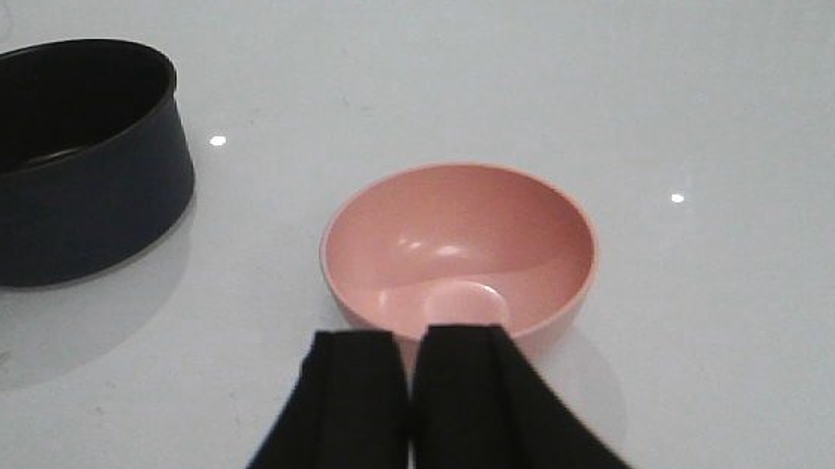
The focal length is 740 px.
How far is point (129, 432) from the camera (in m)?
0.35
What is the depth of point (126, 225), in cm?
43.5
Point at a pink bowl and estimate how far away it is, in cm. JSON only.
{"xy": [442, 243], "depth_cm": 41.4}
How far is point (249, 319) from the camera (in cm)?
40.5
